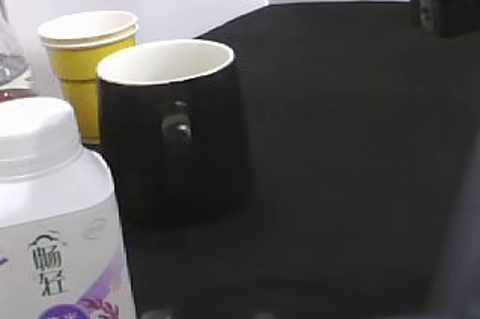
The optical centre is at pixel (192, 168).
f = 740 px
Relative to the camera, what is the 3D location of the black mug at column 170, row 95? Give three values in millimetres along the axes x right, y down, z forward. (-12, -38, 386)
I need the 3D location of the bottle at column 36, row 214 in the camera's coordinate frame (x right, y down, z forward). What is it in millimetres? (-52, 16, 248)
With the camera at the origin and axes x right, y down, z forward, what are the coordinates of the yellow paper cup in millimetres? (-78, -85, 500)
